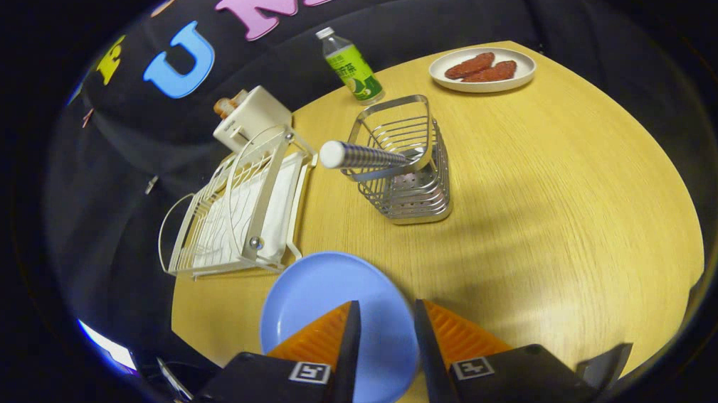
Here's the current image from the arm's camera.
> Does the white dish rack at column 238, row 209 appear closer to the camera than the blue plate at column 324, row 294 in this picture?
No.
> Which of the bench at column 566, row 216 and the spot at pixel column 202, row 202 is at the greater distance from the camera?
The spot at pixel column 202, row 202.
> The spot at pixel column 548, row 252 is how far from the camera in centimeters? No need to be exact.
Roughly 14cm.
> In this picture, how far from the camera is the spoon at column 370, row 156 in centimeters? No need to be exact.
Roughly 14cm.
> Depth estimate for the spot at pixel column 539, row 236, please. Measure in centimeters. No need to be exact.
Roughly 15cm.
